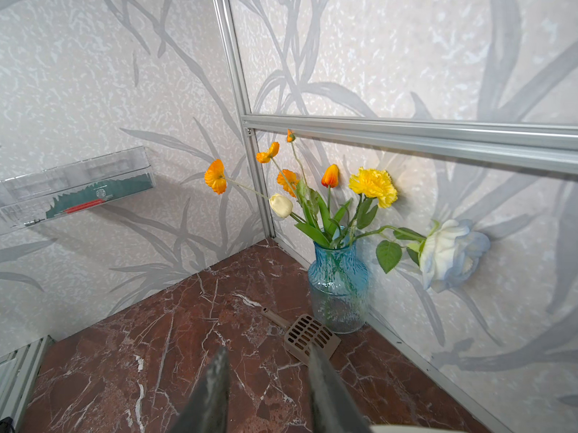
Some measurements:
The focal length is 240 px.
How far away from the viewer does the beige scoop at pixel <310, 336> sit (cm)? The beige scoop at pixel <310, 336> is at a depth of 52 centimetres.
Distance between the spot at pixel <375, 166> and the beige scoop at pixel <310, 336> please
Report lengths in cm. Between the spot at pixel <375, 166> and the beige scoop at pixel <310, 336>, the distance is 34 centimetres.
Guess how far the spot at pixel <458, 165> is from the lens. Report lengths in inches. The estimated depth of the spot at pixel <458, 165> from the camera is 13 inches.
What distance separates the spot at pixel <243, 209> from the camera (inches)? Relative to the camera, the spot at pixel <243, 209> sits at a depth of 33 inches.
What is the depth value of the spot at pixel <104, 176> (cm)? From where the picture was taken, the spot at pixel <104, 176> is about 59 centimetres away.
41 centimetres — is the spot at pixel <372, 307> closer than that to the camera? No
